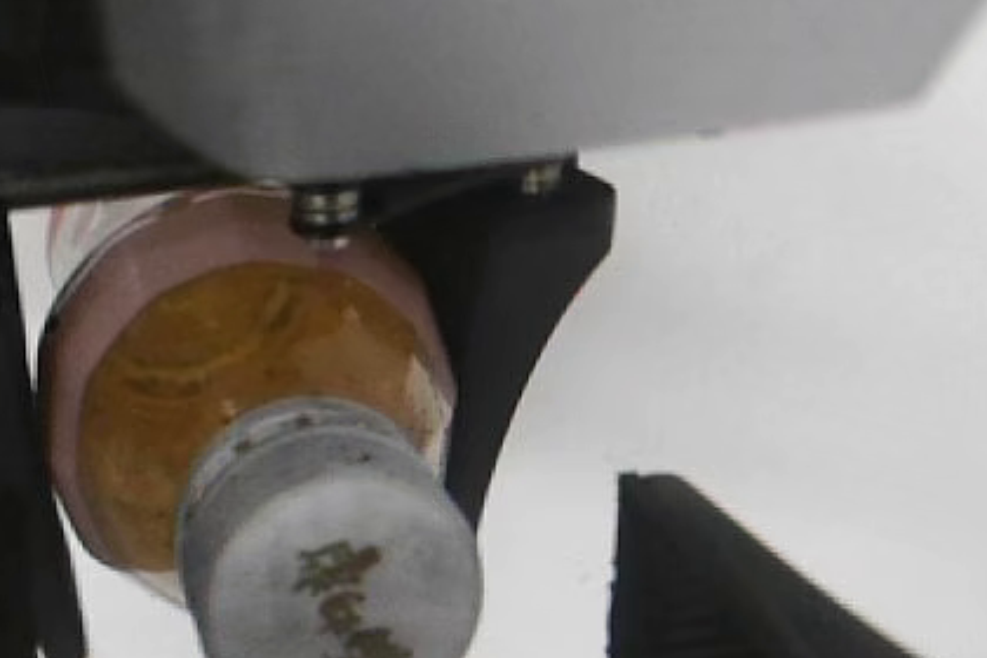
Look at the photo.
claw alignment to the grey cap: 0.1 cm left / 0.7 cm up.
